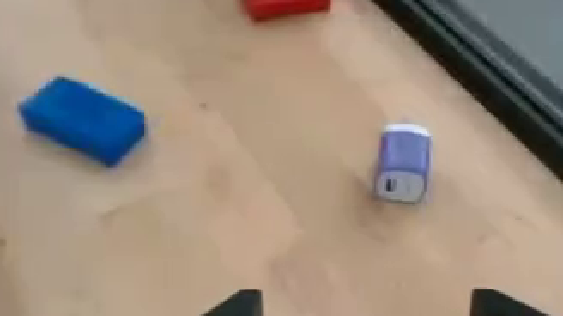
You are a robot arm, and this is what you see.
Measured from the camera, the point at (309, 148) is 33.9 centimetres away.
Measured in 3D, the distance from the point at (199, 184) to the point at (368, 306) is 11.6 centimetres.
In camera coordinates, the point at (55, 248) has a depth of 28.3 centimetres.
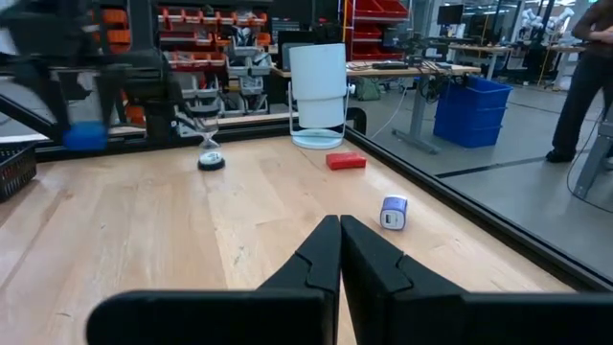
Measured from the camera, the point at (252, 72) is 209.4 centimetres away.
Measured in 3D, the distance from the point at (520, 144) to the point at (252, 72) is 271.4 centimetres.
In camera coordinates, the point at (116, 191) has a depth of 44.8 centimetres.
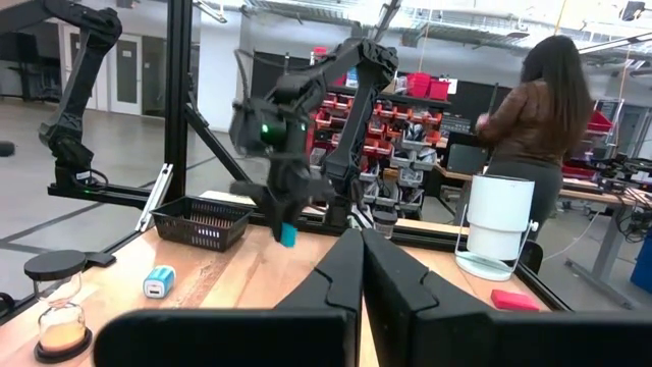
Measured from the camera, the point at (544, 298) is 56.1 centimetres away.
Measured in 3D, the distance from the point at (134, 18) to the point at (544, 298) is 535.7 centimetres.
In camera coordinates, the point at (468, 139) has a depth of 214.7 centimetres.
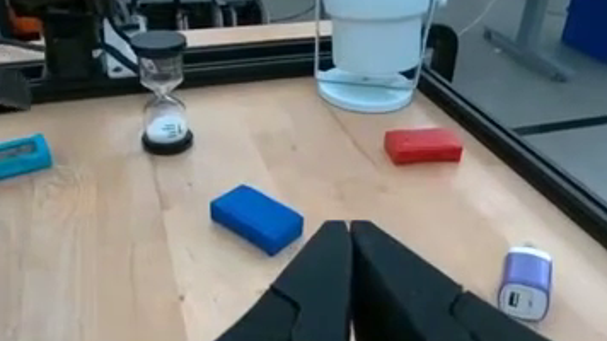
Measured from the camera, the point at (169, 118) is 48.6 centimetres away.
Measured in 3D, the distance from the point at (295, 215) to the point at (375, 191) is 8.8 centimetres.
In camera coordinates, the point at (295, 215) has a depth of 39.6 centimetres.
